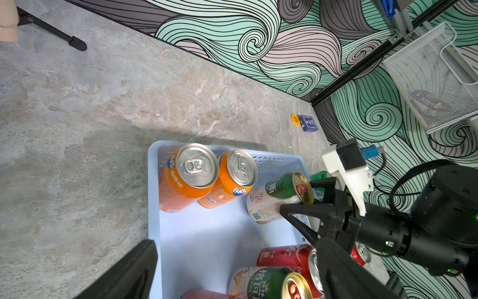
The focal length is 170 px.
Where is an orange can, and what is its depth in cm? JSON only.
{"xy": [190, 172], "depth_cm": 19.1}
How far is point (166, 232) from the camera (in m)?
0.25
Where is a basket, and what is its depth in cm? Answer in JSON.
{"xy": [424, 67], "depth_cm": 52.4}
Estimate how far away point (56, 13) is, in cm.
29.7
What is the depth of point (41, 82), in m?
0.24
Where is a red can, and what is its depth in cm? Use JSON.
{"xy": [294, 257], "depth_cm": 25.1}
